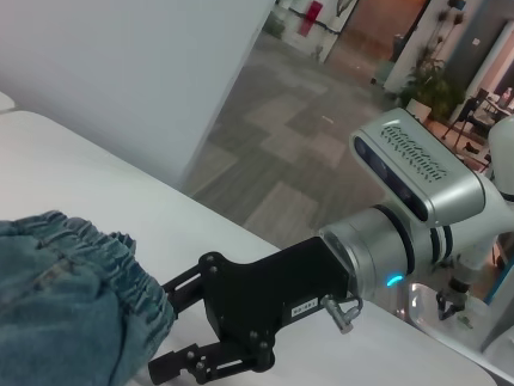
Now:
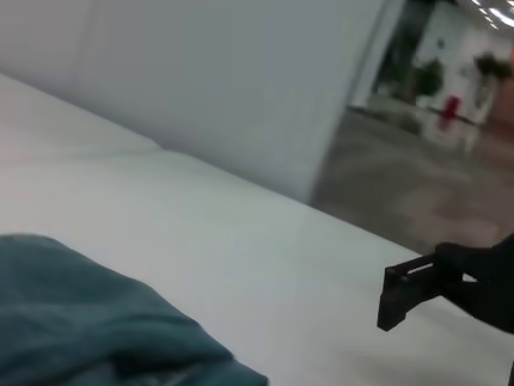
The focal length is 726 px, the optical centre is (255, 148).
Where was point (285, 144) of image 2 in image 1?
[161, 115]
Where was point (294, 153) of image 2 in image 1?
[171, 126]
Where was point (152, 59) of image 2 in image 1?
out of view
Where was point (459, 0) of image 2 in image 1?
out of view
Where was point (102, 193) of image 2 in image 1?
out of view
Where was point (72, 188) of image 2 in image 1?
out of view
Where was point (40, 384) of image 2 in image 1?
out of view
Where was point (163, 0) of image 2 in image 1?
out of view
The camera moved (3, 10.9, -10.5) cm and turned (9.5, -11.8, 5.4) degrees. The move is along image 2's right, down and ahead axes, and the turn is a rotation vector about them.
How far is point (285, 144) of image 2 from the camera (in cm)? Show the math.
Same point in image 1: (161, 115)
Lens distortion: small
With the camera's turn undone = (161, 115) rotated by (-9.5, 11.8, -5.4) degrees = (314, 238)
Disparity in y = 238 - 144 = 94 px
Pixels from centre = 238 - 148 = 90 px
Depth = (focal length · move down - pixels from centre · move ahead) / disparity = (726 · 10.9 - 90 · (-10.5)) / 94 = (7913.4 - (-945)) / 94 = 8858.4 / 94 = 94.2 cm
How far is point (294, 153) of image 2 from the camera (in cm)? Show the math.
Same point in image 1: (171, 126)
Lens distortion: small
With the camera's turn undone = (171, 126) rotated by (-9.5, 11.8, -5.4) degrees = (325, 248)
Disparity in y = 248 - 153 = 95 px
Pixels from centre = 248 - 148 = 100 px
Depth = (focal length · move down - pixels from centre · move ahead) / disparity = (726 · 10.9 - 100 · (-10.5)) / 95 = (7913.4 - (-1050)) / 95 = 8963.4 / 95 = 94.4 cm
